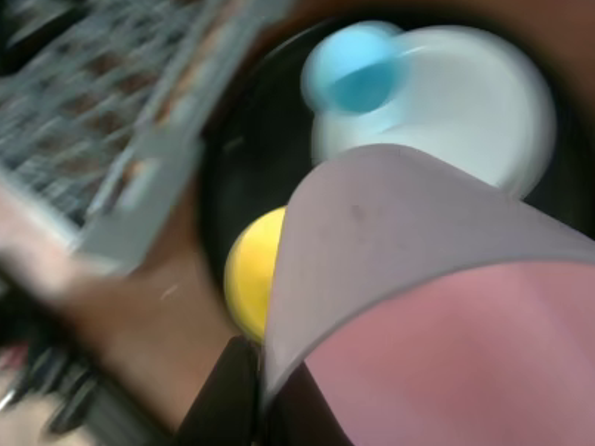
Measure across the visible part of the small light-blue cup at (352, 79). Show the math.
Physical size ≈ 7.5 cm
Edge pixels: (352, 25), (352, 114)
Size in pixels = 114 − 25 = 89 px
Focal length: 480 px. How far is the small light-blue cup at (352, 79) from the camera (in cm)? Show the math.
Depth = focal length × physical size / size in pixels = 480 × 7.5 / 89 = 40.4 cm
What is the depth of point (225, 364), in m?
0.080
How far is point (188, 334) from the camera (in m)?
0.496
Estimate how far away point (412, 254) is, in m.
0.069
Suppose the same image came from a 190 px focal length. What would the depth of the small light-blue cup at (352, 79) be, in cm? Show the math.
Depth = focal length × physical size / size in pixels = 190 × 7.5 / 89 = 16.0 cm
